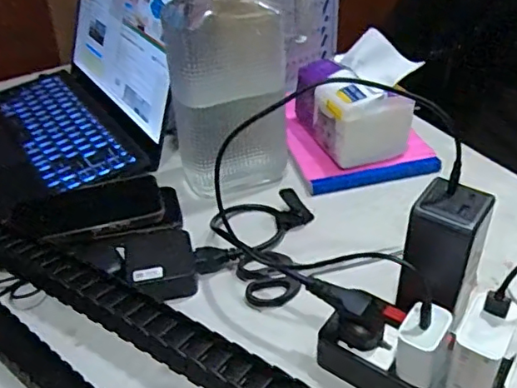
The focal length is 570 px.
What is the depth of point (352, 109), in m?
0.62
